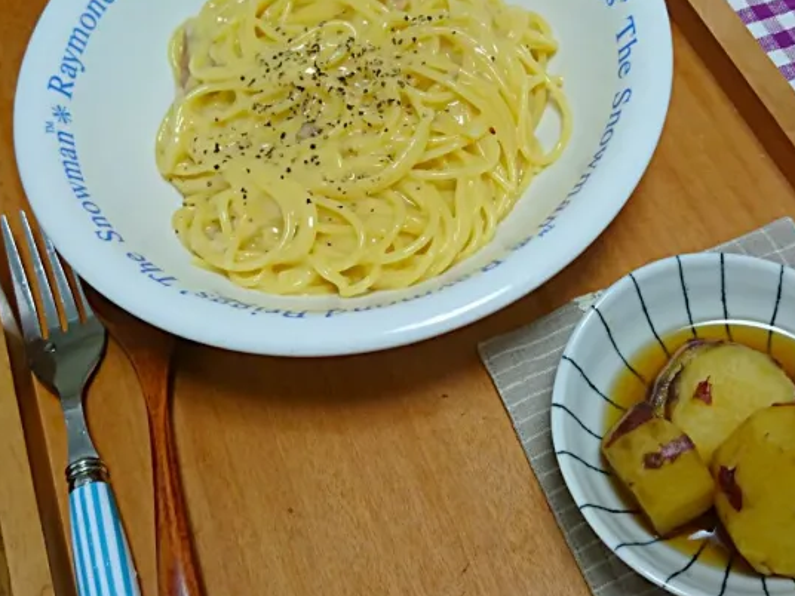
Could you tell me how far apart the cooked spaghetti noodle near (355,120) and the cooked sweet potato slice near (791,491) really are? 218 millimeters
